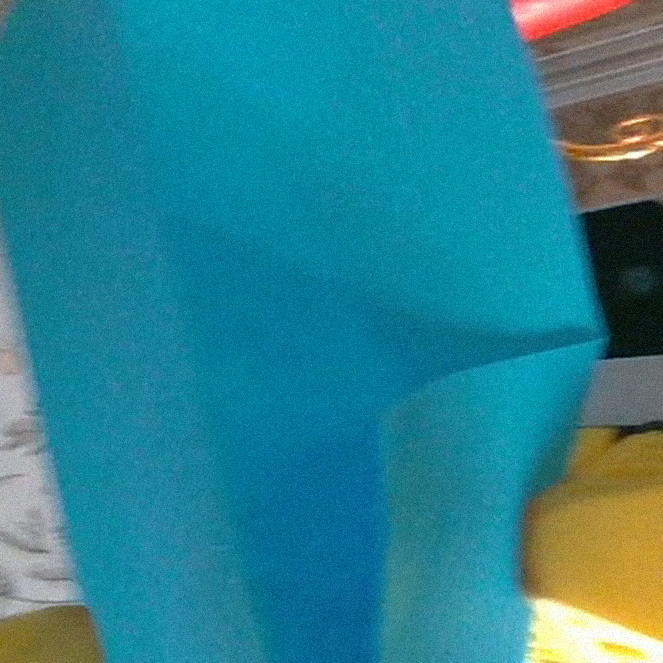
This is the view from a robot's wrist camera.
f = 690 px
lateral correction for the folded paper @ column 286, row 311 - Left
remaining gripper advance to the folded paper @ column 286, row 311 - 0.9 inches
